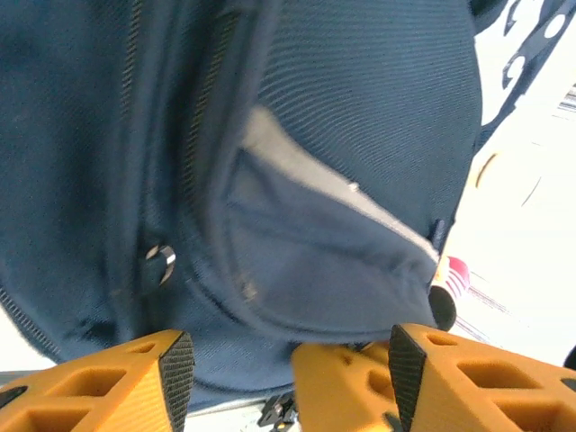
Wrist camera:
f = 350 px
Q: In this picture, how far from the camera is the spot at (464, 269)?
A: 61.5 centimetres.
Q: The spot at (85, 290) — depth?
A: 11.0 centimetres.
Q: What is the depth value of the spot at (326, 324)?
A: 11.4 centimetres.
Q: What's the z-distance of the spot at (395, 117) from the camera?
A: 14.8 centimetres.
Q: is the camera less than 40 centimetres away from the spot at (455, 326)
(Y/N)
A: N.
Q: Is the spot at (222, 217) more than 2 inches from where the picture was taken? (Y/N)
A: Y.
